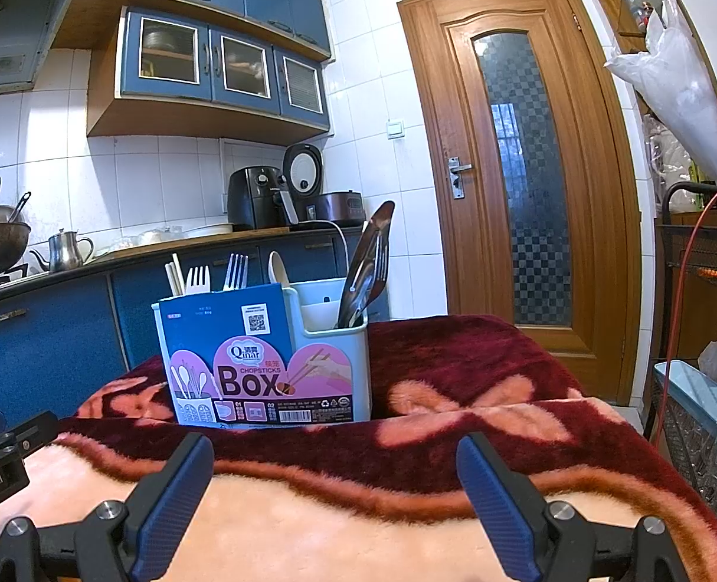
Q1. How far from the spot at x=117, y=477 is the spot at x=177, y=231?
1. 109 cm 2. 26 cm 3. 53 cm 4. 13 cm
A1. 1

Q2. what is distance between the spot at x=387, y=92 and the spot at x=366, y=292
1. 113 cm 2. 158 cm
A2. 2

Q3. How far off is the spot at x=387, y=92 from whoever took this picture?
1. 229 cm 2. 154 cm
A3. 2

